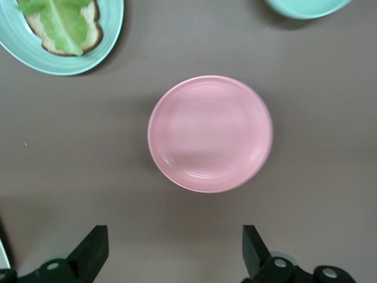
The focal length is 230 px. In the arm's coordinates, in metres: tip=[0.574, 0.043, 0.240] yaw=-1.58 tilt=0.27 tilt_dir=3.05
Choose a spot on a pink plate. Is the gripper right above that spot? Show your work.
Pink plate: at (210, 133)
Spot straight below the gripper: (187, 131)
Gap right in the image: about 0.039 m
Gap up in the image: about -0.004 m
Image right, in the arm's axes = (cos(yaw), sin(yaw)) = (cos(-1.58), sin(-1.58)) = (-0.009, -1.000)
Image up, in the arm's axes = (-sin(yaw), cos(yaw)) = (1.000, -0.009)
Move = gap right * image right + gap up * image up = 0.039 * (-0.009, -1.000) + (-0.004) * (1.000, -0.009) = (-0.004, -0.039) m
Target = tip + move = (0.574, 0.043) + (-0.004, -0.039) = (0.570, 0.004) m
Length of the move = sqrt((-0.004)^2 + (-0.039)^2) = 0.039 m
Lined up (within 0.02 m)? 0.039 >= 0.02, so no
